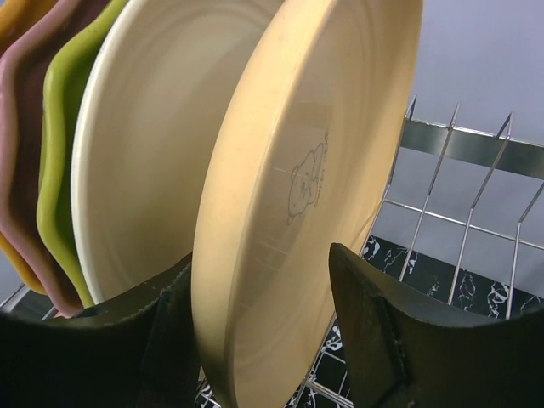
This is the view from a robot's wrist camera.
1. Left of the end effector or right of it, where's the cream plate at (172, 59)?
left
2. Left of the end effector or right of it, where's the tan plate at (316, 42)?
right
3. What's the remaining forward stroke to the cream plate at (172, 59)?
29 mm
